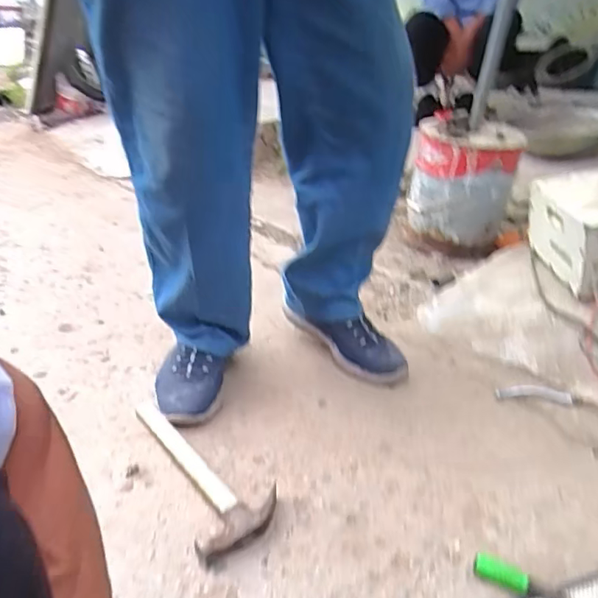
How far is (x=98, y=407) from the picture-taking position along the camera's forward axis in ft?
2.947

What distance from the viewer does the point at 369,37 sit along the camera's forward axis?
0.765 m

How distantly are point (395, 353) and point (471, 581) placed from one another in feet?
1.416

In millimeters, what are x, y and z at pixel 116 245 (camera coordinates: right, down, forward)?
(-575, -168, 1678)

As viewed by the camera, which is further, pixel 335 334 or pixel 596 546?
pixel 335 334

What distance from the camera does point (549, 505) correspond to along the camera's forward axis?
0.693 meters

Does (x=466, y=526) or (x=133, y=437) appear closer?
(x=466, y=526)

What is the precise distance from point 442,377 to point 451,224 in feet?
2.096

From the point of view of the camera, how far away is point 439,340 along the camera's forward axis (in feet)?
3.652

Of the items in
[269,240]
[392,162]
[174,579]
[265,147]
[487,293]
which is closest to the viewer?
[174,579]

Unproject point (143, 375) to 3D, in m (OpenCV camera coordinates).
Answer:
(-0.287, 0.142, 0.981)

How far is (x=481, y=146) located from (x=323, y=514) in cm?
103.8

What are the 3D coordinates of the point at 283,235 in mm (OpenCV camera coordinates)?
(-51, -217, 1810)

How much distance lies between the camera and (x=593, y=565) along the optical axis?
2.003 ft

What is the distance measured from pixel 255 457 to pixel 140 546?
20.6cm

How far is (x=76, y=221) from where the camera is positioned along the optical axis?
1.962m

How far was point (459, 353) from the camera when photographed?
1.067 meters

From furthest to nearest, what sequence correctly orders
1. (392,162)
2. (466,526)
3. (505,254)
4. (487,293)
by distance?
(505,254), (487,293), (392,162), (466,526)

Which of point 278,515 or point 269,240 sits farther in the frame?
point 269,240

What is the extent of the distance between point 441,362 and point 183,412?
0.517 m

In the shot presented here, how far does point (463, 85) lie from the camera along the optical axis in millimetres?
2412

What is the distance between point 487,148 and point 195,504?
1110 mm

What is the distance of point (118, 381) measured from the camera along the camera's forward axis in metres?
0.967
